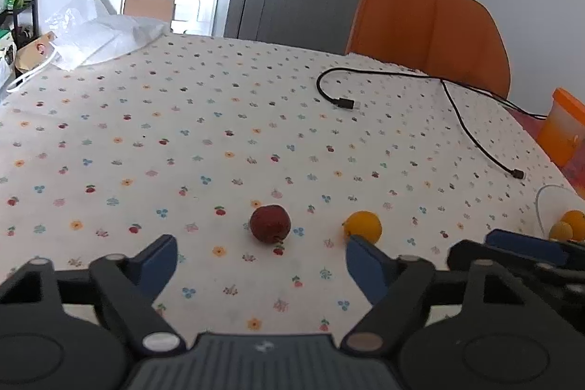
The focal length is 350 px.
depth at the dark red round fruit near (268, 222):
20.1 centimetres
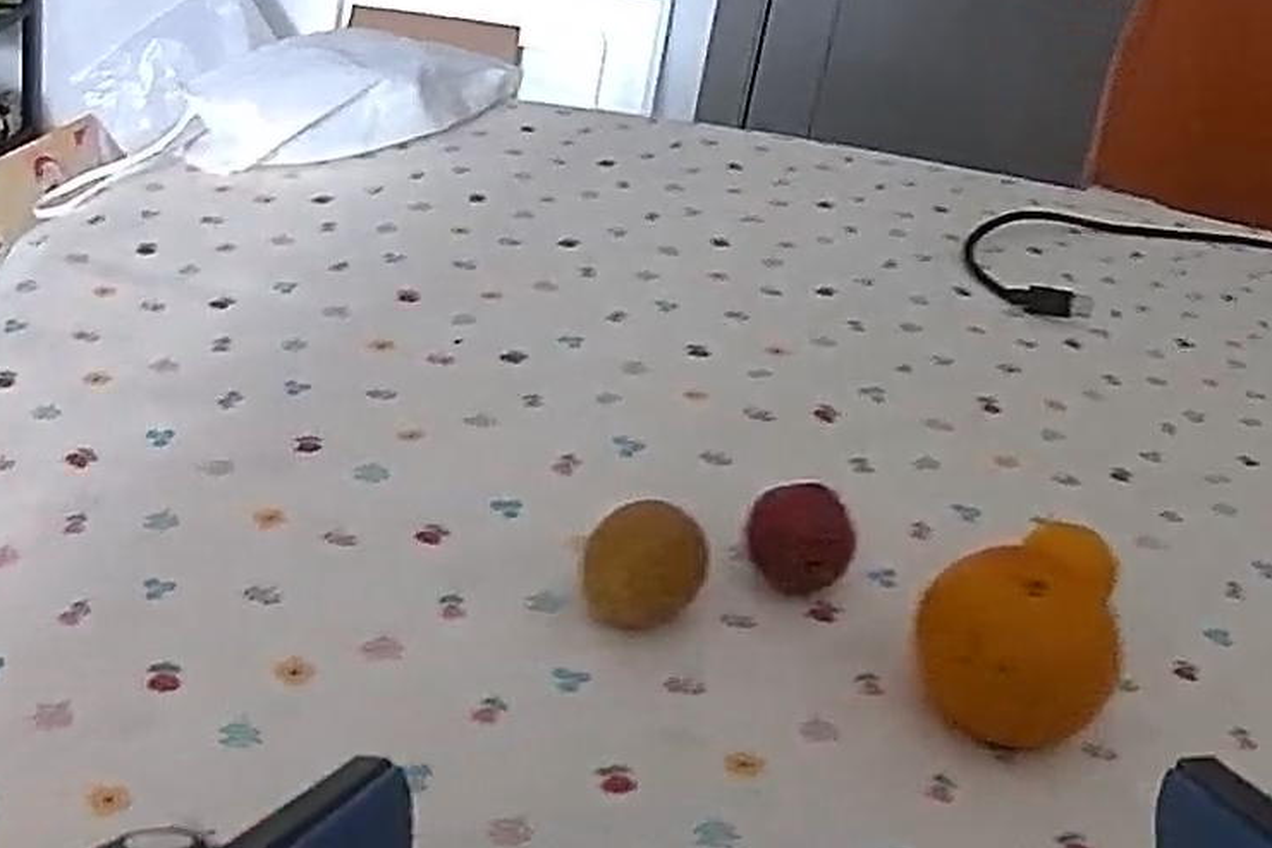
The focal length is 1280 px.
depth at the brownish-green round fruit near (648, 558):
25.9 centimetres
